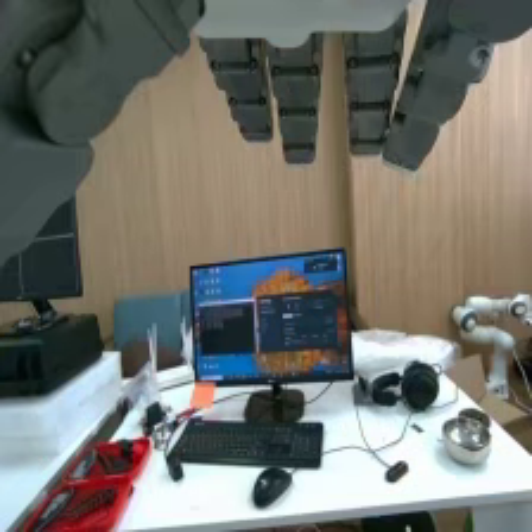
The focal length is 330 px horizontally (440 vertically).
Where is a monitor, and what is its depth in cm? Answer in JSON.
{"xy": [276, 321], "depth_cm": 110.8}
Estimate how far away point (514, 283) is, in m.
2.68
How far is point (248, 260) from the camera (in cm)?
113.5
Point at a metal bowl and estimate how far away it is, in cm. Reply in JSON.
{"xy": [466, 440], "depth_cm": 80.6}
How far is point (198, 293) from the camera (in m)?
1.16
